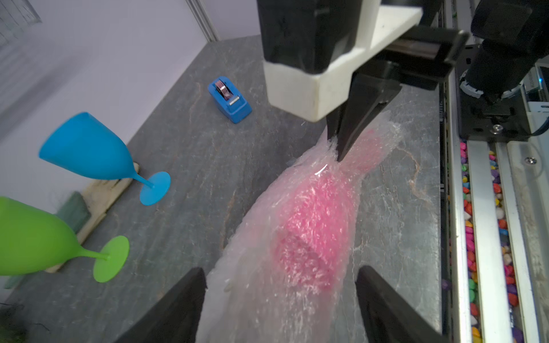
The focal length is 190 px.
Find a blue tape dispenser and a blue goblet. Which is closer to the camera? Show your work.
Blue tape dispenser: pixel (231, 103), depth ≈ 41.2 cm
Blue goblet: pixel (84, 148), depth ≈ 27.9 cm
Depths: 27.9 < 41.2
Closer to the camera: blue goblet
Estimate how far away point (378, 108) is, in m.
0.13
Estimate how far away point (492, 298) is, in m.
0.19
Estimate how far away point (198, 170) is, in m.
0.40
